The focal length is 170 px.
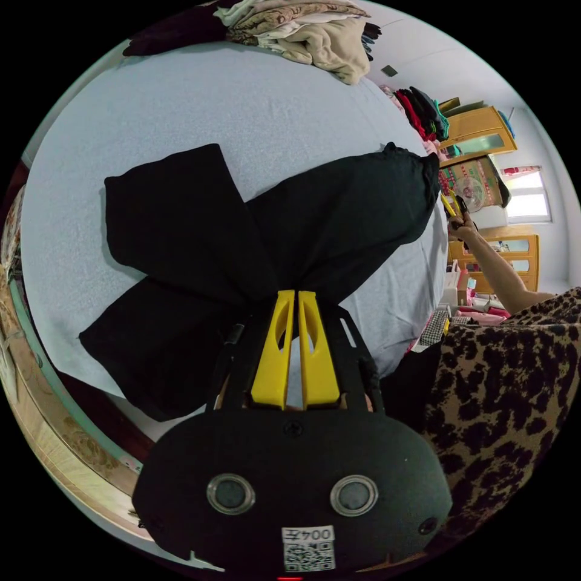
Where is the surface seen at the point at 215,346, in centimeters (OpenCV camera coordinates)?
(-8.8, 5.7, 17.7)

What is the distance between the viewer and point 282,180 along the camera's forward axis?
0.213 metres

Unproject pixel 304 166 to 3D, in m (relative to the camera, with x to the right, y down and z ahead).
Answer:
(0.019, -0.210, 0.229)

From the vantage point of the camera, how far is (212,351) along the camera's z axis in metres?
0.175

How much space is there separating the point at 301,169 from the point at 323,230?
0.368 ft

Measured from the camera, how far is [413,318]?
385 millimetres

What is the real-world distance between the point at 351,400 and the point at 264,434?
3.6 cm

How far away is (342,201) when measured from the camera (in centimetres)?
24.8

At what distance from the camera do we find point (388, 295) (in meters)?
0.323

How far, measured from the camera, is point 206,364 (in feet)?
0.559

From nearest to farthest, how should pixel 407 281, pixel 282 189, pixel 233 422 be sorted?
pixel 233 422
pixel 282 189
pixel 407 281

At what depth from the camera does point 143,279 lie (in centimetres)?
14.5

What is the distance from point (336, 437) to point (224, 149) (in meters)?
0.300

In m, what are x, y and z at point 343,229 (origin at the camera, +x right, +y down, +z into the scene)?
(0.080, -0.105, 0.251)

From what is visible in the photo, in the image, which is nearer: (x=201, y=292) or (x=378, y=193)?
(x=201, y=292)

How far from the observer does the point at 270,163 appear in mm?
203

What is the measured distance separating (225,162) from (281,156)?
9.0 cm

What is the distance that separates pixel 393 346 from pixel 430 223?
48.4cm

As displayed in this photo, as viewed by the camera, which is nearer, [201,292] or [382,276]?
[201,292]

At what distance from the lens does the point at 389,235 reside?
30.9 cm

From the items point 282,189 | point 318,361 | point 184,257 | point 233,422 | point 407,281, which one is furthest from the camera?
point 407,281

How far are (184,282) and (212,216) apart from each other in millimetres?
79

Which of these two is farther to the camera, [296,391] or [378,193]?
[378,193]
